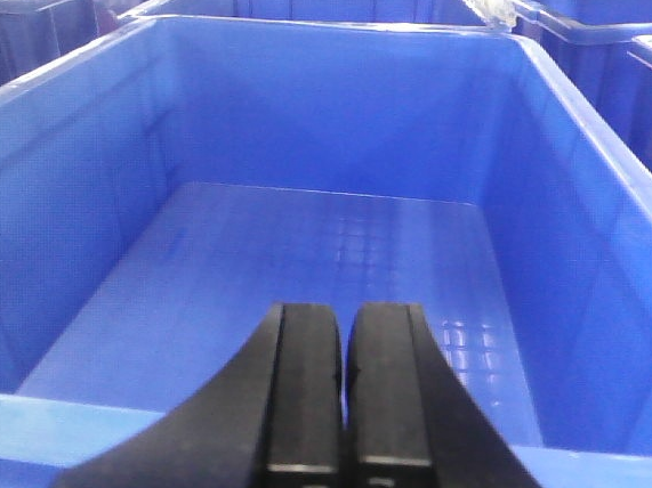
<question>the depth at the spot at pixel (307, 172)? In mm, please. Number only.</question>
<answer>527</answer>
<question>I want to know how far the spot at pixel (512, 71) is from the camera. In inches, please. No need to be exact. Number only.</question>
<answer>18</answer>
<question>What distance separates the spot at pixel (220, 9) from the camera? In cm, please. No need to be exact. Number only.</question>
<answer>80</answer>
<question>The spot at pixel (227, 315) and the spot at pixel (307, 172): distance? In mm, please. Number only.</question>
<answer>187</answer>
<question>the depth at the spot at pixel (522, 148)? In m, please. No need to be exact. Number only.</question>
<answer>0.40</answer>
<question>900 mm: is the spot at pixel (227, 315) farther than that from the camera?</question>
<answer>No.</answer>
